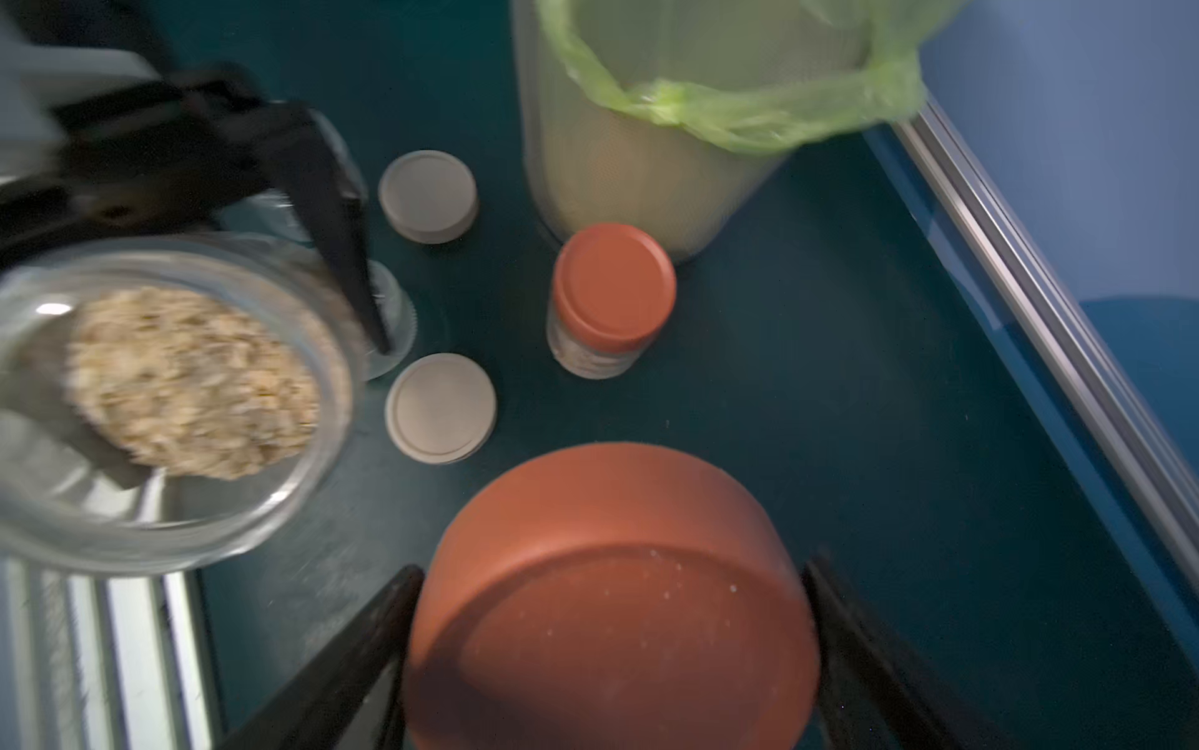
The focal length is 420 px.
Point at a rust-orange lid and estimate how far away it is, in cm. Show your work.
Position in the image: (611, 624)
Edge pixels: (421, 596), (805, 596)
Size in the image = 805 - 421 = 384 px
Actual size ≈ 6.9 cm
Distance from the camera = focal length · actual size / size in the image = 420 · 6.9 / 384 = 7.5 cm
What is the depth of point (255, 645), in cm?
27.8
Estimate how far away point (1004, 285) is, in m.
0.409
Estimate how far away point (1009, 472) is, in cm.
41.7
